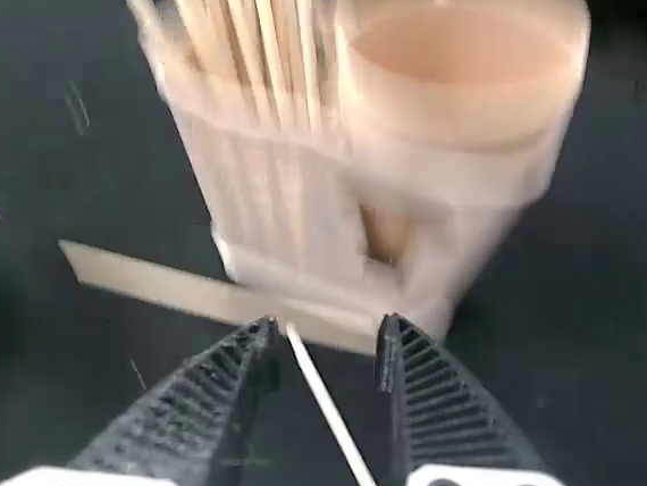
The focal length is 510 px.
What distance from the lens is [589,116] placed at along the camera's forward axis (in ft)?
1.107

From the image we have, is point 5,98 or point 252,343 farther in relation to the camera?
point 5,98

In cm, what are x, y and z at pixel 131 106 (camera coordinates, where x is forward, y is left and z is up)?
(33.7, 12.7, 9.0)

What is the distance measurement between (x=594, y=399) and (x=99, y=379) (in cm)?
25.3

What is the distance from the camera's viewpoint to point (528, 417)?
26.1 centimetres

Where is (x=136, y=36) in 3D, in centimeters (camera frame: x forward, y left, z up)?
(36.3, 13.3, 14.6)

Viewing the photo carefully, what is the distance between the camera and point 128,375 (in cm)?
26.9

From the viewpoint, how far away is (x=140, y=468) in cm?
8.0

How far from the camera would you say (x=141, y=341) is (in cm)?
27.6

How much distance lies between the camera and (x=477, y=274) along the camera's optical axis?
0.957ft

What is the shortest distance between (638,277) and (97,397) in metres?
0.299

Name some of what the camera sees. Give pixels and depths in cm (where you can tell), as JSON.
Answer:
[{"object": "thin chopstick", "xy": [332, 420], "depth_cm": 26.0}, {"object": "basket", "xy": [296, 198]}]

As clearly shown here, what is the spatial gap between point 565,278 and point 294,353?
156mm

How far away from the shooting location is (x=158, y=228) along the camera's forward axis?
11.83 inches

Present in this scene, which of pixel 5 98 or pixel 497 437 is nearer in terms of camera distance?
pixel 497 437

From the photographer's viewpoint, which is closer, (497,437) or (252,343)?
(497,437)

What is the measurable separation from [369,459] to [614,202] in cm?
20.7

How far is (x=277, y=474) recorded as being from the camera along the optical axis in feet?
0.821
